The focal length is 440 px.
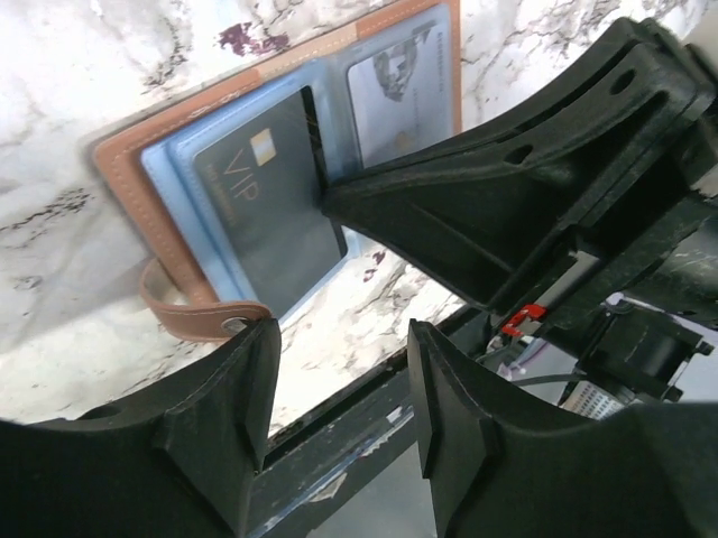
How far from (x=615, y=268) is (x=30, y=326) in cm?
18.5

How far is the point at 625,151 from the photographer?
12.1 cm

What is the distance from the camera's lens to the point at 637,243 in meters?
0.130

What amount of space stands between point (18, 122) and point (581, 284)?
6.77 inches

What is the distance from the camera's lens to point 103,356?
15.9 cm

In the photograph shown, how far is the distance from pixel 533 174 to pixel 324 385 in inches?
7.23

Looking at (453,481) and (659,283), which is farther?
(659,283)

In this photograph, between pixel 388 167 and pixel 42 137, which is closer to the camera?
pixel 42 137

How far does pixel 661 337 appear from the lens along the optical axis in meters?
0.380

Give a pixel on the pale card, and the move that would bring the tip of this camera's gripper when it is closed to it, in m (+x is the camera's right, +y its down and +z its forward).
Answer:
(393, 95), offset (0.020, -0.096, 0.039)

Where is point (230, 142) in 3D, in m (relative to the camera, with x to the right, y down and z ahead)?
(-0.044, -0.044, 0.146)

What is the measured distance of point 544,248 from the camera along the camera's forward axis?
0.150 meters

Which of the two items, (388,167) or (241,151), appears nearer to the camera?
(241,151)

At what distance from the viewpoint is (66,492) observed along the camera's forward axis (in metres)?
0.051

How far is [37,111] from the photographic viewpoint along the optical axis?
11.3 cm

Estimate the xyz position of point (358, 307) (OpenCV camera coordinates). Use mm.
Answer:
(-3, 19, 257)

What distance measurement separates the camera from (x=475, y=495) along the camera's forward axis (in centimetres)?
7.2

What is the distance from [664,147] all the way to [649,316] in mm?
335
